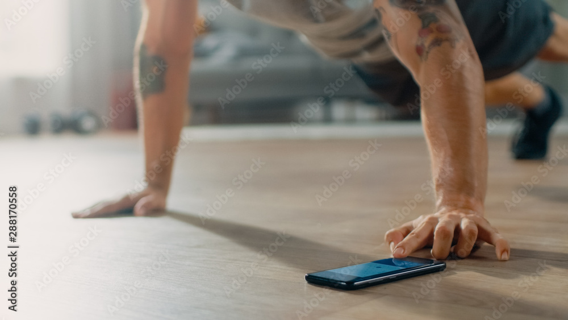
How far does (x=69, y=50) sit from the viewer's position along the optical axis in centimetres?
522

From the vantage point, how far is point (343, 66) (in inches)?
169

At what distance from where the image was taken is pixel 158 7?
3.63 ft

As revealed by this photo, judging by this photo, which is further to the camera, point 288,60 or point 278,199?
point 288,60

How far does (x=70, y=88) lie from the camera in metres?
5.24

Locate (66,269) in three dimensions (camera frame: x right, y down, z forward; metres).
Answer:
(-0.27, 0.14, 0.66)

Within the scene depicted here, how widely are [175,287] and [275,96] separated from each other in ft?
12.3

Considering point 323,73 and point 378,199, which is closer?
point 378,199

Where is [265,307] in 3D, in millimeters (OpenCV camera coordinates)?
(-18, 140, 505)

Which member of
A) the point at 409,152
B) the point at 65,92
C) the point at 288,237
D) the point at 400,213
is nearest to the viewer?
the point at 288,237

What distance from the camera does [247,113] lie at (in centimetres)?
457

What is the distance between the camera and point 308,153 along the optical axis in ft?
8.35

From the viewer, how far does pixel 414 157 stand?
2268 millimetres

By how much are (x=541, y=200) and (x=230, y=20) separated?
13.3 feet

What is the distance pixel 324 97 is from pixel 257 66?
1.97ft

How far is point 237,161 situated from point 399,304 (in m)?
1.76

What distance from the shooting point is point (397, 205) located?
1.14 metres

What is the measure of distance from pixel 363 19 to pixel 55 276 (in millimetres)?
941

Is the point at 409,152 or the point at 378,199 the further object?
the point at 409,152

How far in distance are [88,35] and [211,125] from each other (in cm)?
172

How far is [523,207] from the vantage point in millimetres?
1077

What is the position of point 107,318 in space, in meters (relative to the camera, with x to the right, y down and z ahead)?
(-0.16, 0.14, 0.48)

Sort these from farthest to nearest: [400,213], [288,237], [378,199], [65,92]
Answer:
1. [65,92]
2. [378,199]
3. [400,213]
4. [288,237]
